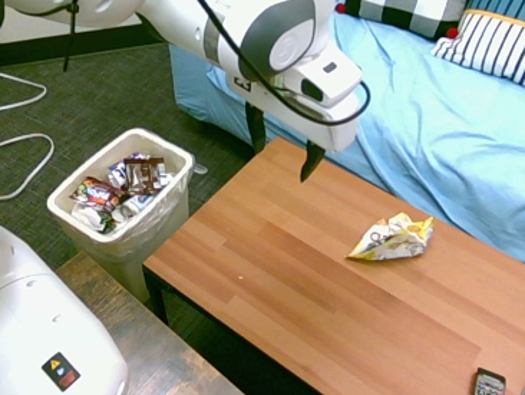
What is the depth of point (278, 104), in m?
0.741
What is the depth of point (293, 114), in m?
0.731
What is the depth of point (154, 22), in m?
0.609
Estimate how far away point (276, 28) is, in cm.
54.5
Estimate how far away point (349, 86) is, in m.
0.662
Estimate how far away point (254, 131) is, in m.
0.828
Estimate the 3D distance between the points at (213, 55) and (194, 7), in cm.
5.1
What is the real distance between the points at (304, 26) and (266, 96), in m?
0.188
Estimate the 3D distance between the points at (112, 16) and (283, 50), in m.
0.229
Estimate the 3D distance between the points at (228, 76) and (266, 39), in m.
0.245
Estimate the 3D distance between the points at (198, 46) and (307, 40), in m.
0.116
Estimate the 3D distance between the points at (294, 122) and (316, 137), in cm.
3.6
